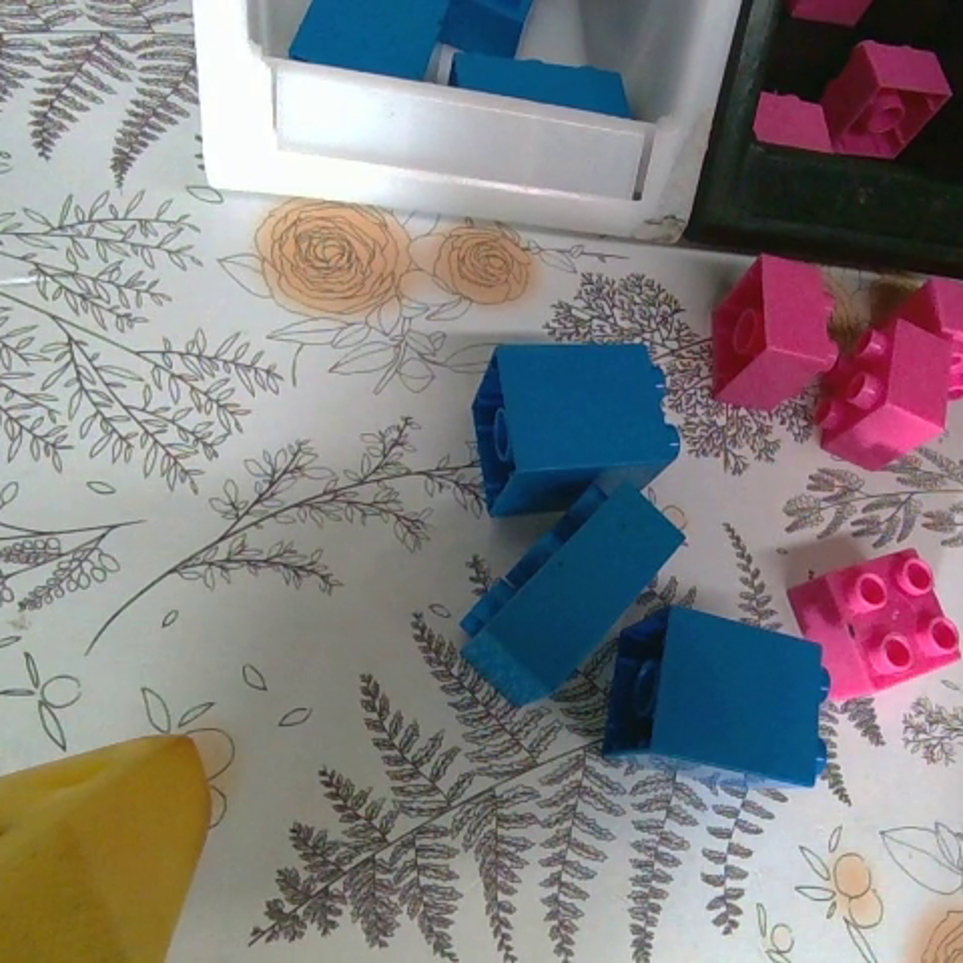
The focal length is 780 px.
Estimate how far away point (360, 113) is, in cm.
17.9
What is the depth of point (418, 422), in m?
0.20
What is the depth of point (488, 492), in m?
0.20
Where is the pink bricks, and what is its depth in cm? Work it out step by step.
Position in the image: (873, 622)
Opposite edges: (854, 566), (898, 682)
Apparent size = sqrt((898 - 854)**2 + (682 - 566)**2) = 124 px
True size ~ 3.1 cm
Distance = focal length * true size / apparent size = 780 * 3.1 / 124 = 19.5 cm
